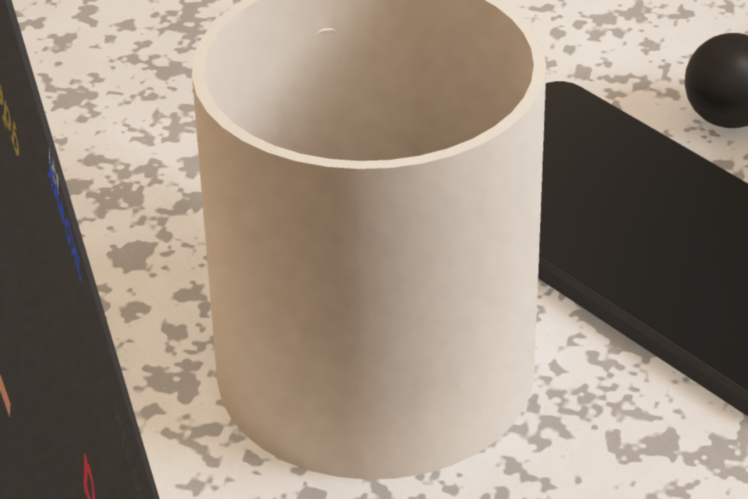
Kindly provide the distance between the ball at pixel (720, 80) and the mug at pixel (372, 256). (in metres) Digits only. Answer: 0.187
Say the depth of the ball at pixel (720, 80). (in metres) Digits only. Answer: 0.676
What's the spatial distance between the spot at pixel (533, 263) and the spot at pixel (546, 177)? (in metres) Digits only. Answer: 0.096
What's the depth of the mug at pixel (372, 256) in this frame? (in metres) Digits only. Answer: 0.532
